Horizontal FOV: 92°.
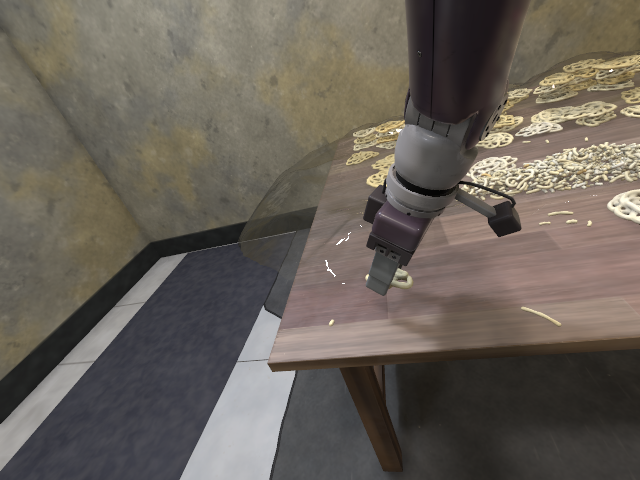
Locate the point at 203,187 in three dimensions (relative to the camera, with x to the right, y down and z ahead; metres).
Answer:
(-0.721, -0.325, 1.897)

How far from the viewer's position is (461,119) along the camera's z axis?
221mm

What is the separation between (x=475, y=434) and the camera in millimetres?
752

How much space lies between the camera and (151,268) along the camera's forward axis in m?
2.166

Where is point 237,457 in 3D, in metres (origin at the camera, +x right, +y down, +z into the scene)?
(-0.237, 0.624, 0.880)

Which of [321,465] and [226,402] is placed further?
[226,402]

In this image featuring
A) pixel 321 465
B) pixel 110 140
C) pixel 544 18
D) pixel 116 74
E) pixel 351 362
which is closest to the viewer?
pixel 351 362

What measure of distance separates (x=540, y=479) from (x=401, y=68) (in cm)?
150.4

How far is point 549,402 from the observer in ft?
2.498

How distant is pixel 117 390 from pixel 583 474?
150.6cm

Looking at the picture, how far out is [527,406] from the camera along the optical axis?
0.768 m

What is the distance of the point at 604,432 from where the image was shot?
682 mm

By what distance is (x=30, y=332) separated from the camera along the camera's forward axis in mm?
1446

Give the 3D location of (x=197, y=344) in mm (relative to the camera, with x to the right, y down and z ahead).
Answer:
(-534, 456, 1337)

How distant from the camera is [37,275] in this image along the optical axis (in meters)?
1.513

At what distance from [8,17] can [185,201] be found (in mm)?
1185

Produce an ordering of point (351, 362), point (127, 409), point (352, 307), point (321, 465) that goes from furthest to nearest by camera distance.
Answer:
1. point (127, 409)
2. point (321, 465)
3. point (352, 307)
4. point (351, 362)

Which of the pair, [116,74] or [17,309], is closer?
[17,309]

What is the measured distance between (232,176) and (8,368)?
1.356 m

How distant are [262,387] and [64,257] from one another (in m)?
1.377

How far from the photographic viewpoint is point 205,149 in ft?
5.770

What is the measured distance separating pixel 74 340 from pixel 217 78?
155.6 centimetres

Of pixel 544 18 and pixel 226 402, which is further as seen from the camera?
pixel 544 18
